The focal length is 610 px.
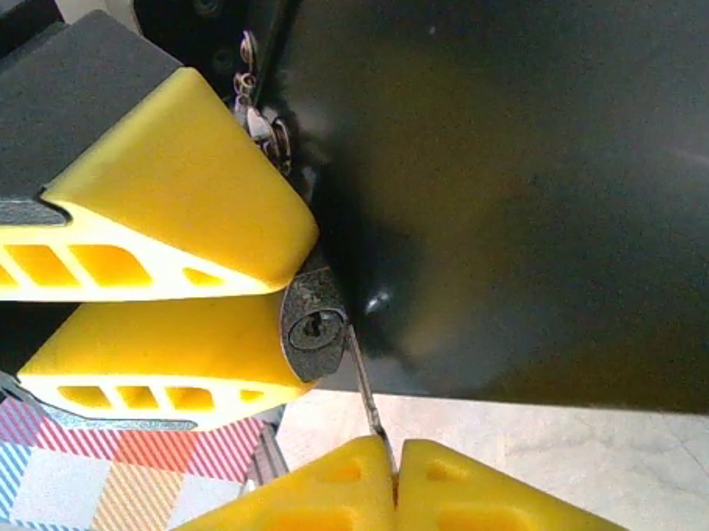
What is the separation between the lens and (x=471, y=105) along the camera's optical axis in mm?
75

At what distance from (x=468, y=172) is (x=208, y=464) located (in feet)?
2.56

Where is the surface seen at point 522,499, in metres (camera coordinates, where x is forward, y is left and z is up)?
(0.071, -0.020, -0.027)

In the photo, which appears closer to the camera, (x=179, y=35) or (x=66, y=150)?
(x=66, y=150)

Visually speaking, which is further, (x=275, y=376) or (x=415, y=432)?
(x=415, y=432)

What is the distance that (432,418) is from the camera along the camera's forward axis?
41.7cm

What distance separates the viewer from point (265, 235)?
4.23 inches

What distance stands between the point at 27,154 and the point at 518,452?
0.29 m

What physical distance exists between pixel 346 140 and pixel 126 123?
0.121 feet

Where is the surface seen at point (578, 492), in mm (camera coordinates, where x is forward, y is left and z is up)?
(277, -102, -104)

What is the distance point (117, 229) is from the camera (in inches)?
3.75

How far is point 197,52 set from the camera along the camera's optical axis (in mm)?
176

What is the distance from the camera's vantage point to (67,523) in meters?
0.75

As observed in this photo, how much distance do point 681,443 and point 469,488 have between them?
0.660 ft

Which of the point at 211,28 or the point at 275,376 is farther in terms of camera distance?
the point at 211,28

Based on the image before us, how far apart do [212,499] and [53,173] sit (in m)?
0.78

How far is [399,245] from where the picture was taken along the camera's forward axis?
0.10m

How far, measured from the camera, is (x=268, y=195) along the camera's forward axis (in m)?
0.11

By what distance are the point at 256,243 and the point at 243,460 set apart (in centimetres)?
75.0

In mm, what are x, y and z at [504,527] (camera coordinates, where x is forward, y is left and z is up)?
(71, -17, -30)

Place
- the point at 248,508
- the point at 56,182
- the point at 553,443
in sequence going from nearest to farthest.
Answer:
the point at 248,508, the point at 56,182, the point at 553,443

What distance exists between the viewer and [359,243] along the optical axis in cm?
11.3

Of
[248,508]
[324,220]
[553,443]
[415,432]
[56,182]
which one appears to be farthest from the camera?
[415,432]
